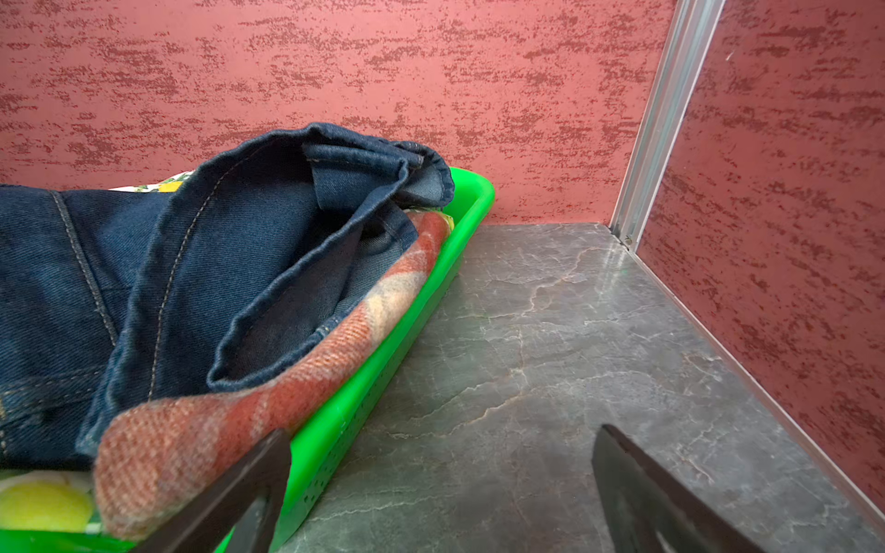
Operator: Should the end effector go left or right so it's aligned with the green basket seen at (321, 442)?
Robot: left
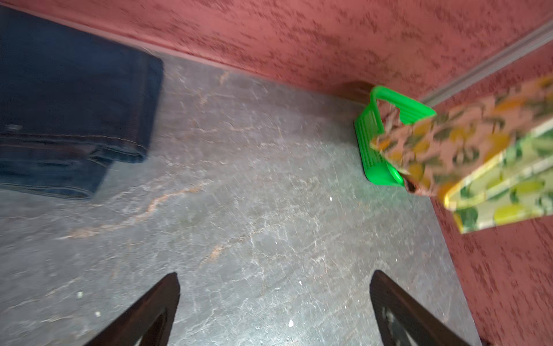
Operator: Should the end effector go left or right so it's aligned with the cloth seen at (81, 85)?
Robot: left
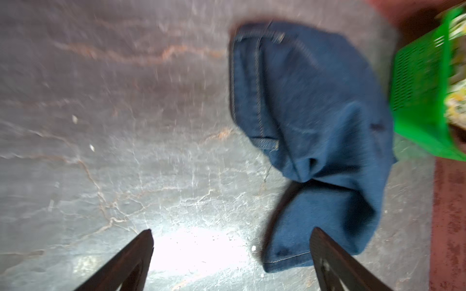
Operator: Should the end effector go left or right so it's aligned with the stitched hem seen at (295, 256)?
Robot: right
